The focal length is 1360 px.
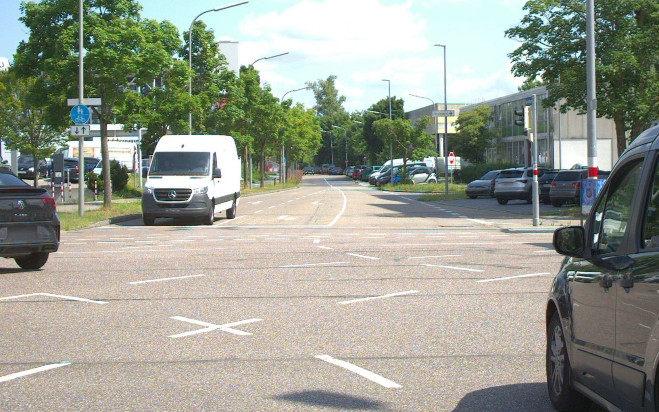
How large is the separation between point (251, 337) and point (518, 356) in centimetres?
248

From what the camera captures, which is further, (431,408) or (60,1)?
(60,1)

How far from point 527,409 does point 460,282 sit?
8.29 m

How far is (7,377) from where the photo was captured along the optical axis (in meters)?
9.81

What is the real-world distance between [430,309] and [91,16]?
28.8m

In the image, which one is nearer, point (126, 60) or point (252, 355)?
point (252, 355)

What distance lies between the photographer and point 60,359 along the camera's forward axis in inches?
418

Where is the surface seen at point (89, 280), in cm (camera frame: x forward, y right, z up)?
(1720, -303, -93)

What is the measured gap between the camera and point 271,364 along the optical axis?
10.3 metres

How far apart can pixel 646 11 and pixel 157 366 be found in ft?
125

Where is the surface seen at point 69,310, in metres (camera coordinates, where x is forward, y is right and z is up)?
(13.95, -2.66, -1.07)

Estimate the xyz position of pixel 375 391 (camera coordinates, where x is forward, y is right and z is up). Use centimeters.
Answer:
(917, 31, -125)

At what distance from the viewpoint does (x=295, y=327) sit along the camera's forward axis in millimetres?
12559

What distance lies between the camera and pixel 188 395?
909cm

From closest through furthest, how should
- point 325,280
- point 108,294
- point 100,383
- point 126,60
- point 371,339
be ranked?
point 100,383 < point 371,339 < point 108,294 < point 325,280 < point 126,60

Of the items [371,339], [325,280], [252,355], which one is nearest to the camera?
[252,355]

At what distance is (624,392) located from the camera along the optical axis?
6.79m

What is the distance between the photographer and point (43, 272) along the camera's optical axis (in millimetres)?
18341

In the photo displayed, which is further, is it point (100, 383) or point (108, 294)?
point (108, 294)

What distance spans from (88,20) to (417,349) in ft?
111

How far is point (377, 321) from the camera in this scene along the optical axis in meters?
13.1

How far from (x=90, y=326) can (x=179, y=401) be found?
410 cm

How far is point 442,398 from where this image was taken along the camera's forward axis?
9006 millimetres
